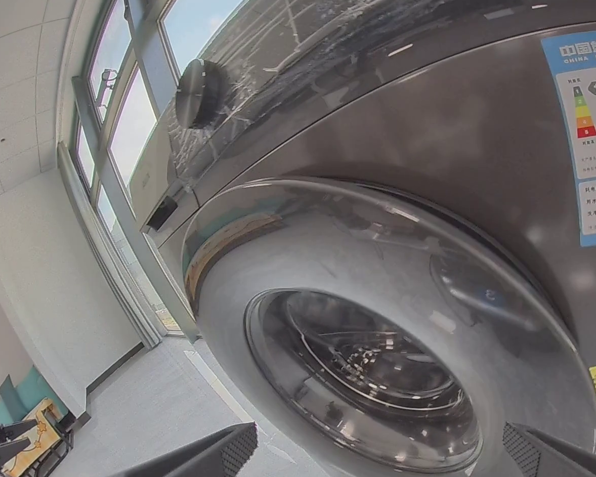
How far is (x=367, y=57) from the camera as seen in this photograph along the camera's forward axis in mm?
131

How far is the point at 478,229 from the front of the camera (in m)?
0.126

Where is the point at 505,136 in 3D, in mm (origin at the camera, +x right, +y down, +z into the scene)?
(96, -56, 102)

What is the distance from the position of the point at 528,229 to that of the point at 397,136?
0.090 m

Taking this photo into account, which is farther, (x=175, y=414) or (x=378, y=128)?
(x=175, y=414)

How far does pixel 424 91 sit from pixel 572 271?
0.130m

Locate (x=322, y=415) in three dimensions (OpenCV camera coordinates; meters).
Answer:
(0.025, 0.281, 0.363)

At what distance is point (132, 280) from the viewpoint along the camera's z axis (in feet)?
10.248

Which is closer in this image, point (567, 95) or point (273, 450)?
point (567, 95)

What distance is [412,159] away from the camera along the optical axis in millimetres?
138

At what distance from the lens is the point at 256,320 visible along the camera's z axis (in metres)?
0.330

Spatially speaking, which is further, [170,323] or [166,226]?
[170,323]

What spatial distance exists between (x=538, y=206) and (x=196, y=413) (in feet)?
5.310

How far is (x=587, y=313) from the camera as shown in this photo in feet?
0.294

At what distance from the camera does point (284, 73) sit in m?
0.161

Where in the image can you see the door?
(362,380)

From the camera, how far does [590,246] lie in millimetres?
84

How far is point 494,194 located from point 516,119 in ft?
0.134
